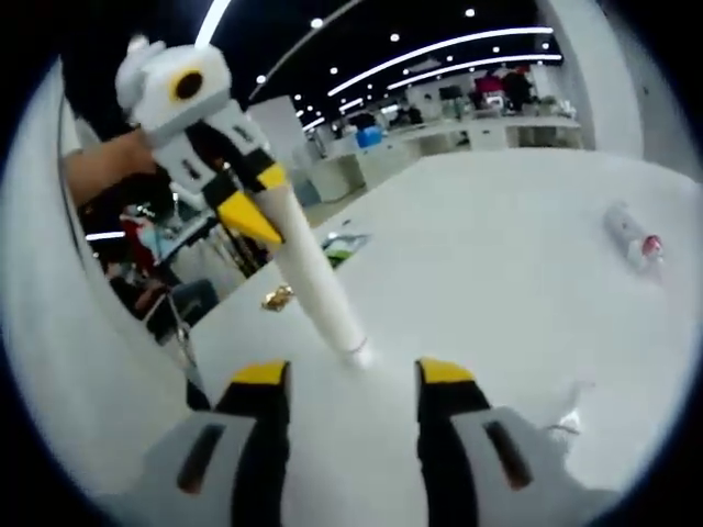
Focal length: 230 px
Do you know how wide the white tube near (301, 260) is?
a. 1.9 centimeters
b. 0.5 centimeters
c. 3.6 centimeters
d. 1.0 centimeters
c.
